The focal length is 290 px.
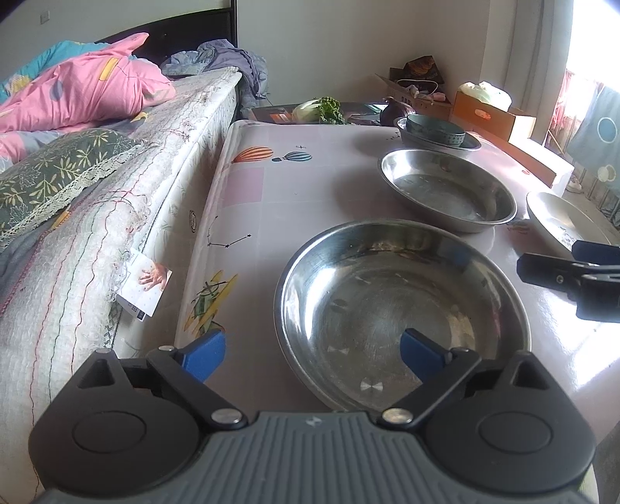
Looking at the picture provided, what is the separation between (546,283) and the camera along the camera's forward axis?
149mm

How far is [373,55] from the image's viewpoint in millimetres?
1531

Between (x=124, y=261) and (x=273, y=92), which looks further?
(x=273, y=92)

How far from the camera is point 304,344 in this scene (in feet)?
0.62

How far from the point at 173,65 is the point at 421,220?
4.522ft

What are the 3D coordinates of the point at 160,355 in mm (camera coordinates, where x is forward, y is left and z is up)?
(85, 51, -31)

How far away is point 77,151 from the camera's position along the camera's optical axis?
0.27m

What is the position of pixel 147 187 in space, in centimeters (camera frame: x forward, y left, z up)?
(27.9, 18.3, 8.6)

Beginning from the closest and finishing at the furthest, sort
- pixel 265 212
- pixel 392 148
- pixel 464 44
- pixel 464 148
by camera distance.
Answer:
pixel 265 212 < pixel 464 148 < pixel 392 148 < pixel 464 44

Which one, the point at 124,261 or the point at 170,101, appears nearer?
the point at 124,261

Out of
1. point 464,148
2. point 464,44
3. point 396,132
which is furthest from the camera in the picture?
point 464,44

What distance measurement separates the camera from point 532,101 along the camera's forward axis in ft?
3.45

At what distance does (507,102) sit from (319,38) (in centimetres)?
121.4

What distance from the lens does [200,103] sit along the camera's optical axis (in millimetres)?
578

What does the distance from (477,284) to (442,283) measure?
33 millimetres

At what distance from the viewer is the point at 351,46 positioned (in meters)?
1.48

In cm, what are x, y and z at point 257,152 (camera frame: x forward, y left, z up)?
(44.7, 8.9, 18.2)

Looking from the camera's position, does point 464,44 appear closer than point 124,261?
No

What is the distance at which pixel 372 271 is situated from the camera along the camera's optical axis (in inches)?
9.79

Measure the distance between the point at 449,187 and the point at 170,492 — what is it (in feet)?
1.43

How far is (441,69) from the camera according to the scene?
1.42 meters

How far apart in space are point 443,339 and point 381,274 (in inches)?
3.06

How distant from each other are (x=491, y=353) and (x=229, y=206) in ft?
1.04
